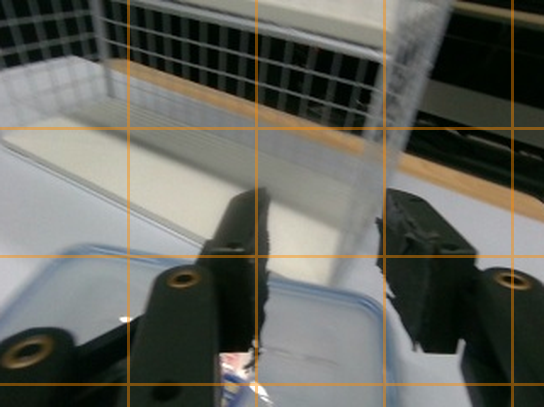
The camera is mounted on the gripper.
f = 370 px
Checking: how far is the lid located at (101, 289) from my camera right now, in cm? 19.6
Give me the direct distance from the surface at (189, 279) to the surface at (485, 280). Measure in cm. 5.5
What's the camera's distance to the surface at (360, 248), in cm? 33.4
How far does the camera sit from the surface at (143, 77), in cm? 61.3
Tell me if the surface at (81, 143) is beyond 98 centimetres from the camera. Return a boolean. false
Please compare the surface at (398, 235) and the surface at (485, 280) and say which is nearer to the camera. surface at (485, 280)
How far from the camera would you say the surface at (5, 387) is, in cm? 5.0
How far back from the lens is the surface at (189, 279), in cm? 7.1
